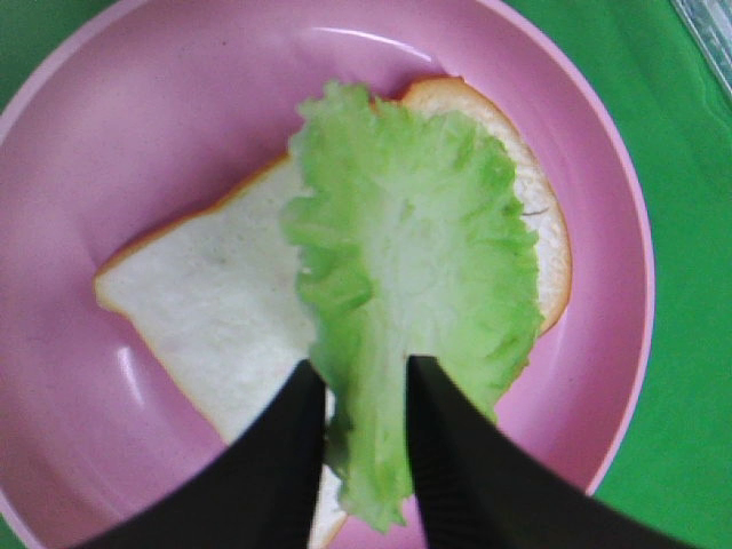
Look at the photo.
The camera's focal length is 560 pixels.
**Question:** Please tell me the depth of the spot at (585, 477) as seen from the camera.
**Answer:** 74 millimeters

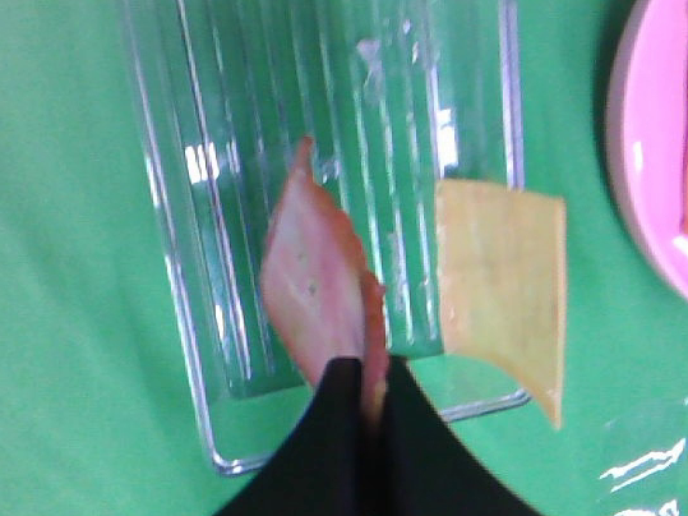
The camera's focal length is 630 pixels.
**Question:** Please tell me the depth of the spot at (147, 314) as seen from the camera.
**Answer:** 283 millimeters

